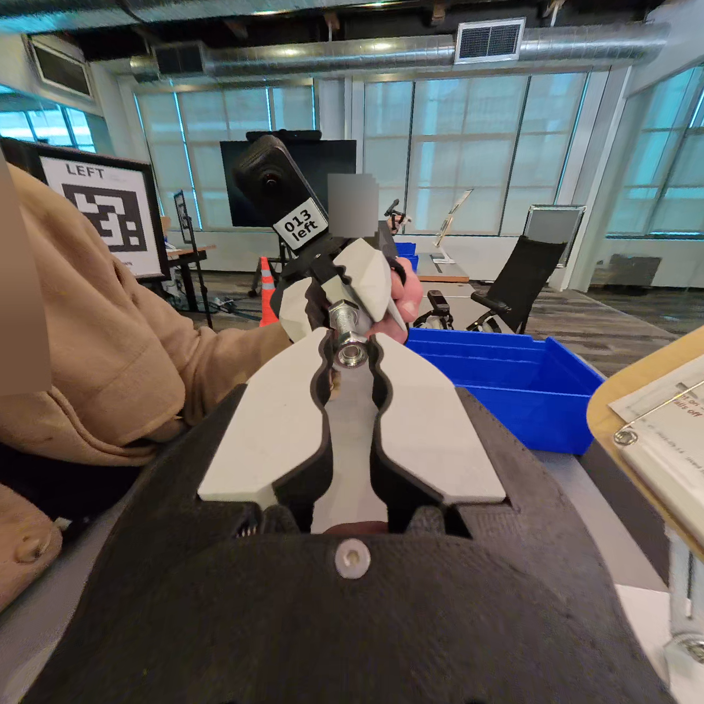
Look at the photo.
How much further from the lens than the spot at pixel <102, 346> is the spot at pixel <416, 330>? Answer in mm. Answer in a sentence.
The extra depth of the spot at pixel <416, 330> over the spot at pixel <102, 346> is 291 millimetres.
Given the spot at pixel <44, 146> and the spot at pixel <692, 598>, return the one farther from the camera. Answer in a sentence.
In terms of distance to the camera, between the spot at pixel <44, 146> and the spot at pixel <692, 598> the larger belongs to the spot at pixel <44, 146>.
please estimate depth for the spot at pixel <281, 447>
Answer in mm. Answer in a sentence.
The photo places the spot at pixel <281, 447> at a depth of 74 millimetres.
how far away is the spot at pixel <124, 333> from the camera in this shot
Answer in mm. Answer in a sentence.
The spot at pixel <124, 333> appears at a camera distance of 296 millimetres.
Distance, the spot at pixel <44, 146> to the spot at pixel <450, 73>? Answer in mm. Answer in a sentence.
Measured point to point, the spot at pixel <44, 146> and the spot at pixel <450, 73> are 5145 millimetres apart.
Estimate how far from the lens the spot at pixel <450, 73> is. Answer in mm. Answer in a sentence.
In this image, the depth of the spot at pixel <450, 73> is roughly 4004 millimetres.
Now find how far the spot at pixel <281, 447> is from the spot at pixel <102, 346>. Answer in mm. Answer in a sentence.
The spot at pixel <281, 447> lies at a distance from the spot at pixel <102, 346> of about 304 millimetres.
